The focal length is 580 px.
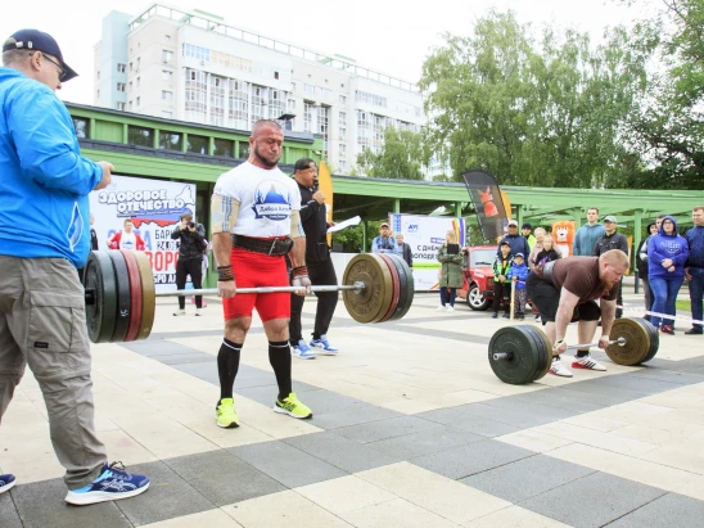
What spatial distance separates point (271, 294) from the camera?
3674mm

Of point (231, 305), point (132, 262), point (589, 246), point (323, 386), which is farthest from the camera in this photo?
point (589, 246)

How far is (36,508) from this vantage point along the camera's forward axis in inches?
94.7

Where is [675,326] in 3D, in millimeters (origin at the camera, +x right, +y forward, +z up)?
(5300, 9609, -1033)

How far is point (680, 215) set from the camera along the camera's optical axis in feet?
88.4

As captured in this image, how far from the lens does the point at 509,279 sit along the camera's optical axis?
10.8 meters

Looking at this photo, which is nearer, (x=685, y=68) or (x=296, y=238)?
(x=296, y=238)

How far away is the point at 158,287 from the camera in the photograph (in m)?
14.5

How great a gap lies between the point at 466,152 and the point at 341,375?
28.0m

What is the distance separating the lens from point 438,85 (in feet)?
107

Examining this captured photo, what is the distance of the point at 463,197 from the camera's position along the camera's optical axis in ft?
70.3

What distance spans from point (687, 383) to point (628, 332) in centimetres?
90

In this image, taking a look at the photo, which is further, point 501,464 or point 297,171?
point 297,171

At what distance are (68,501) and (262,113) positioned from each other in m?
73.6

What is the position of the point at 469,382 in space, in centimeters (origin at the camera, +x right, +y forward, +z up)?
(102, 507, -103)

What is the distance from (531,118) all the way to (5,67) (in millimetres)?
31978

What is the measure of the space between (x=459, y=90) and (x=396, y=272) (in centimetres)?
3008

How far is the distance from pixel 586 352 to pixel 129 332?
458cm

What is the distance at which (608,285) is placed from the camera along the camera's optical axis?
16.9ft

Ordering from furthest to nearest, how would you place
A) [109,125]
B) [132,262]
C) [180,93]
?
[180,93], [109,125], [132,262]

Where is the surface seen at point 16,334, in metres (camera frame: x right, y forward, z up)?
(-1.38, 2.35, -0.29)

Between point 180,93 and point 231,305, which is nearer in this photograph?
point 231,305

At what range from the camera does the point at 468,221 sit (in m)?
27.1
